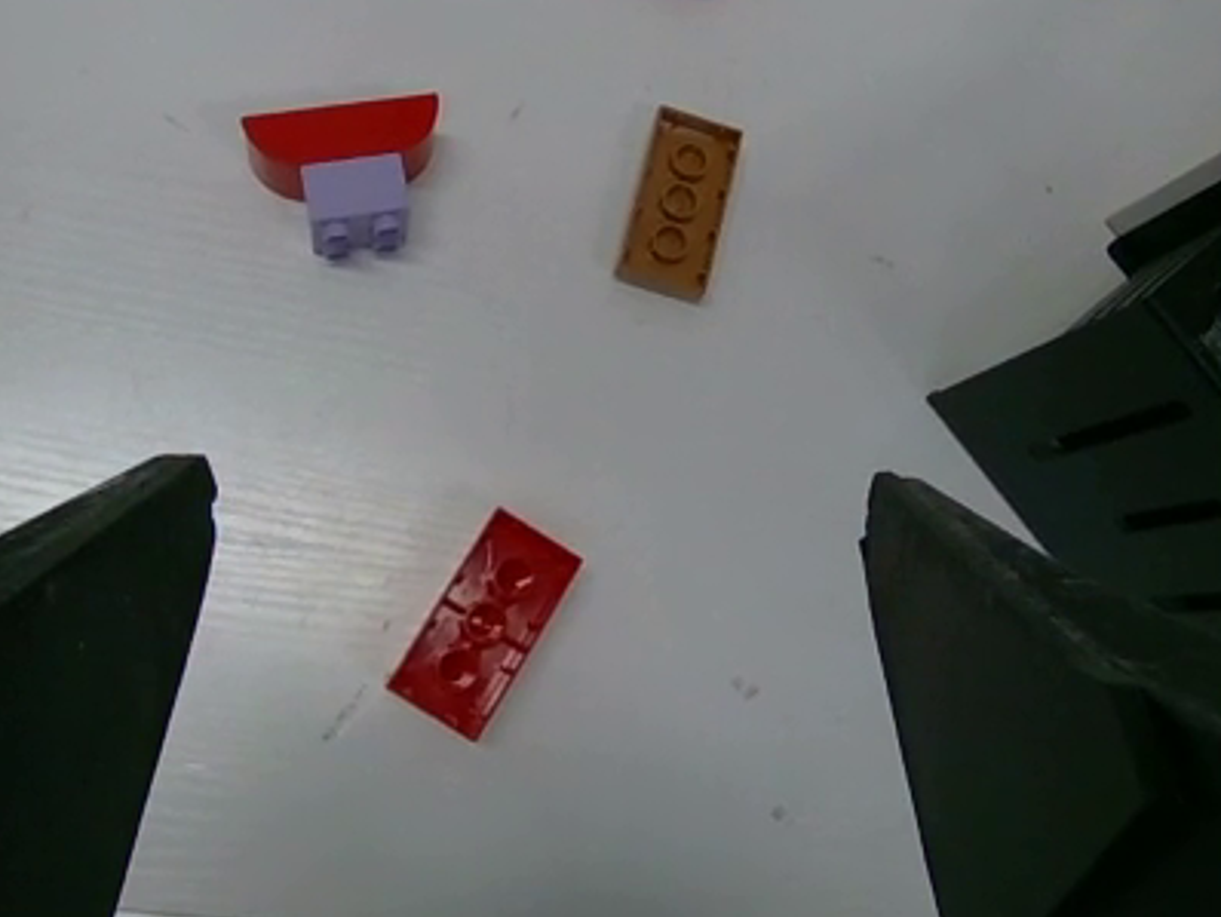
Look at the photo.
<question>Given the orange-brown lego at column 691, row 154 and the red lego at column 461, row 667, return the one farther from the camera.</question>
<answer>orange-brown lego</answer>
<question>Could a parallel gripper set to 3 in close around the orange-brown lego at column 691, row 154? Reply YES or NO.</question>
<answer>YES.</answer>
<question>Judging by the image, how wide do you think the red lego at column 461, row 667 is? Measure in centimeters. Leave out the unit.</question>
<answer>3.1</answer>
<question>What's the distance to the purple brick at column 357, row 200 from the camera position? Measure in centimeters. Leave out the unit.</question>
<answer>37.7</answer>
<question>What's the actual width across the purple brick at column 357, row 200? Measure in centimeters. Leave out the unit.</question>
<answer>2.9</answer>
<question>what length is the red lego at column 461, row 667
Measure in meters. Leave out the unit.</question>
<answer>0.062</answer>
